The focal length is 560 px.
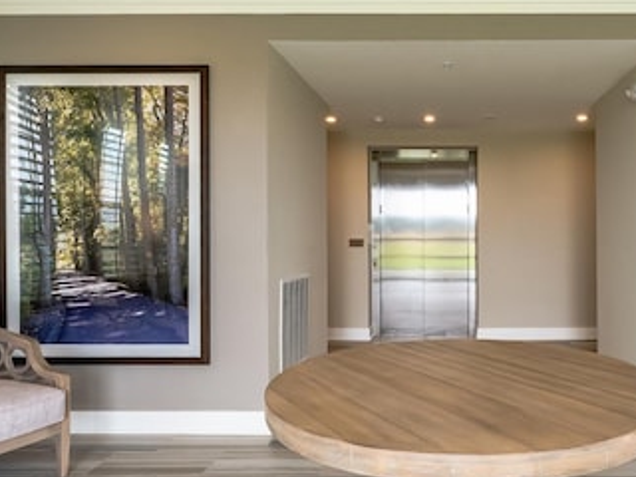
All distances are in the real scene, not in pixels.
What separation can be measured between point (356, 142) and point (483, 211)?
1.58 metres

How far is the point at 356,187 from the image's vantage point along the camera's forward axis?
6.12 m

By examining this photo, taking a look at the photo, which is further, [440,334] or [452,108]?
[440,334]

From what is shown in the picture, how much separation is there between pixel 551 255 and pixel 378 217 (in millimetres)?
1932

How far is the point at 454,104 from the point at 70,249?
2979 millimetres

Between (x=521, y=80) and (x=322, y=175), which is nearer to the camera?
(x=521, y=80)

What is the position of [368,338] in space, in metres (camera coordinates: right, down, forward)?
(0.59, 1.11, 6.16)

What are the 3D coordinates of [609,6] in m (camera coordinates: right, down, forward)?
(1.61, -1.29, 2.86)

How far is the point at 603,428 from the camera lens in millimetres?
1132

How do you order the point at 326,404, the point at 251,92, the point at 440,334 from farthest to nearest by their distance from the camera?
1. the point at 440,334
2. the point at 251,92
3. the point at 326,404

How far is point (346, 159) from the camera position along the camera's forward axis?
613cm

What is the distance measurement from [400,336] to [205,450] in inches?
133

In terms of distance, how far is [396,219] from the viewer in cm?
606

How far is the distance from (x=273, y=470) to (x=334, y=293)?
351 cm

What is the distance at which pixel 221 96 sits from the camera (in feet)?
10.8

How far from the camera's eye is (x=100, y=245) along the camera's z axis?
338 centimetres

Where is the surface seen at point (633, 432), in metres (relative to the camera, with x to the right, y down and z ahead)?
(0.68, 0.42, 1.10)

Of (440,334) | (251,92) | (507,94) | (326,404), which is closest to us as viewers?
(326,404)

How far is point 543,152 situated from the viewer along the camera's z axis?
5.69m

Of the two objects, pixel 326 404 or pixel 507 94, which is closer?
pixel 326 404

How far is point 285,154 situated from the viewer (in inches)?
142

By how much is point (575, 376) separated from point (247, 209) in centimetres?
216

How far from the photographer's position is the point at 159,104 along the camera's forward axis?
333cm
